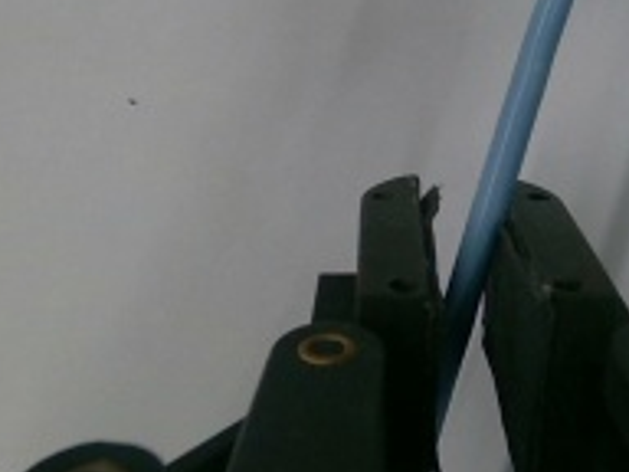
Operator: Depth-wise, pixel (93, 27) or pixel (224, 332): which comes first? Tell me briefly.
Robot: Looks like pixel (224, 332).
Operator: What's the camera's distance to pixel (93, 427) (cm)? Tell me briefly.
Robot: The depth is 17.0 cm.
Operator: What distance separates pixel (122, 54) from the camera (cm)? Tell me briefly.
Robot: It's 18.5 cm away.
